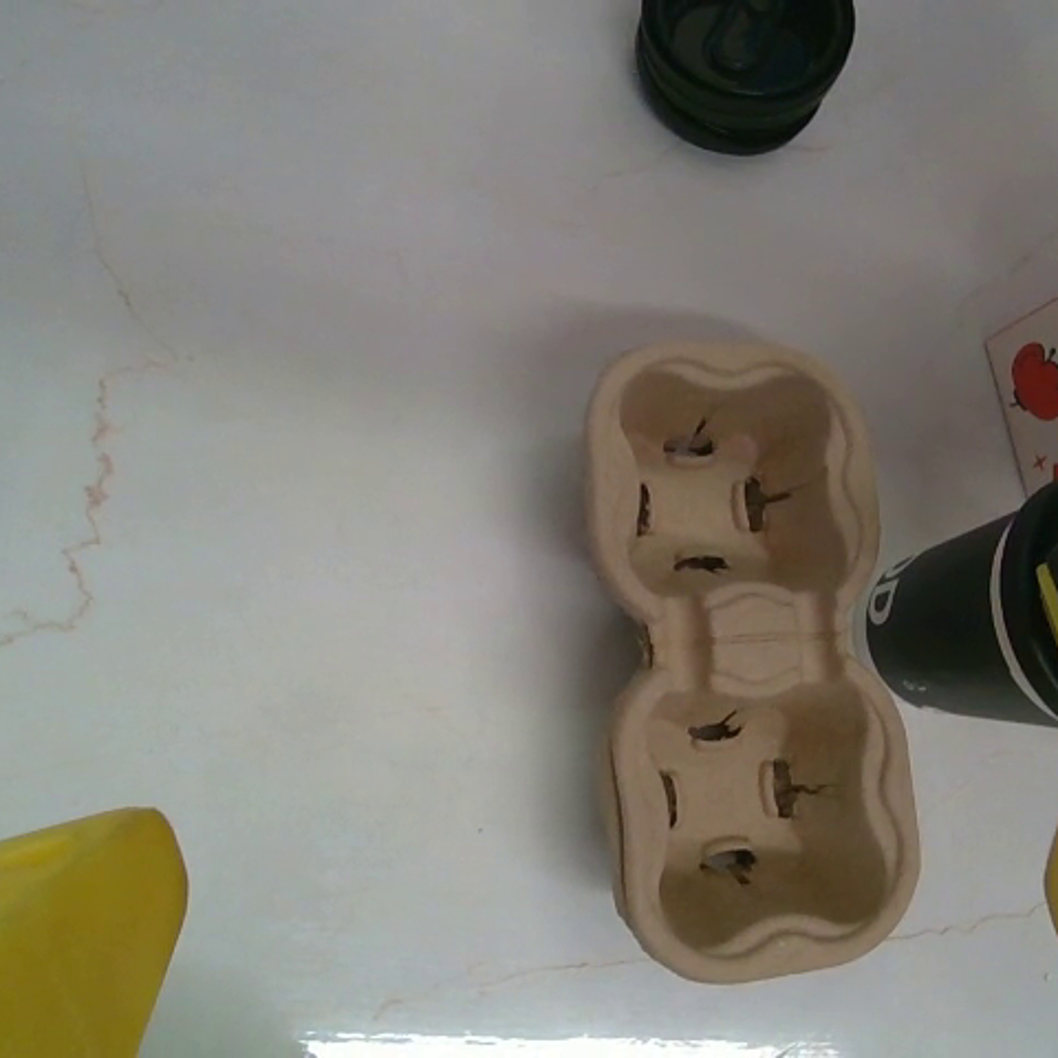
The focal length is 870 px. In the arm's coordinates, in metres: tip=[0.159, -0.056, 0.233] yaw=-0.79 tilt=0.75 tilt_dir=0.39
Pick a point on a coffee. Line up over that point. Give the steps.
Coffee: pixel (962, 629)
Spot straight below the gripper: (399, 772)
Error right in the picture ≈ 0.183 m
Error up in the picture ≈ 0.045 m
Picture right, in the arm's axes = (cos(yaw), sin(yaw)) = (cos(-0.79), sin(-0.79)) = (0.704, -0.710)
Picture up, in the arm's axes = (-sin(yaw), cos(yaw)) = (0.710, 0.704)
Move = error right × picture right + error up × picture up = 0.183 × (0.704, -0.710) + 0.045 × (0.710, 0.704) = (0.161, -0.098) m
Target = tip + move = (0.159, -0.056) + (0.161, -0.098) = (0.320, -0.154) m
Length of the move = √(0.161² + (-0.098)²) = 0.188 m
Lined up before moving (within 0.02 m)? 0.188 ≥ 0.02, so no
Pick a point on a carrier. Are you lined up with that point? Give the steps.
Carrier: pixel (741, 662)
Spot straight below the gripper: (399, 772)
Error right in the picture ≈ 0.103 m
Error up in the picture ≈ 0.034 m
Picture right, in the arm's axes = (cos(yaw), sin(yaw)) = (cos(-0.79), sin(-0.79)) = (0.704, -0.710)
Picture up, in the arm's axes = (-sin(yaw), cos(yaw)) = (0.710, 0.704)
Move = error right × picture right + error up × picture up = 0.103 × (0.704, -0.710) + 0.034 × (0.710, 0.704) = (0.097, -0.049) m
Target = tip + move = (0.159, -0.056) + (0.097, -0.049) = (0.256, -0.105) m
Length of the move = √(0.097² + (-0.049)²) = 0.109 m
Lined up (within 0.02 m)? 0.109 ≥ 0.02, so no
